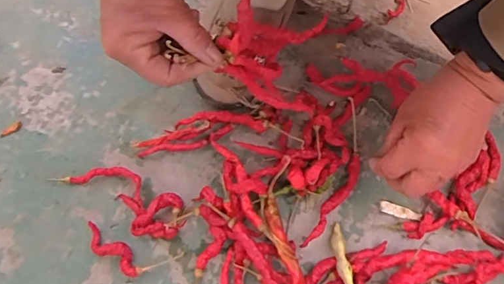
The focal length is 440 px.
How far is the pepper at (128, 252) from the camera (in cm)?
40.0
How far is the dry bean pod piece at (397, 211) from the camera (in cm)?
42.7
